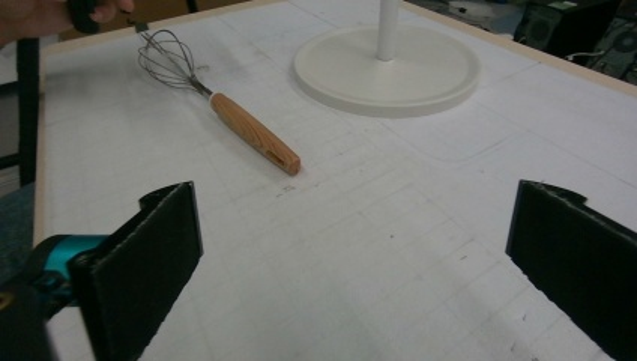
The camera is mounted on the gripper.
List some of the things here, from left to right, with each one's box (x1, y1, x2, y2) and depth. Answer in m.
- whisk with wooden handle: [138, 30, 300, 176], 0.425 m
- white round stand: [293, 2, 481, 117], 0.353 m

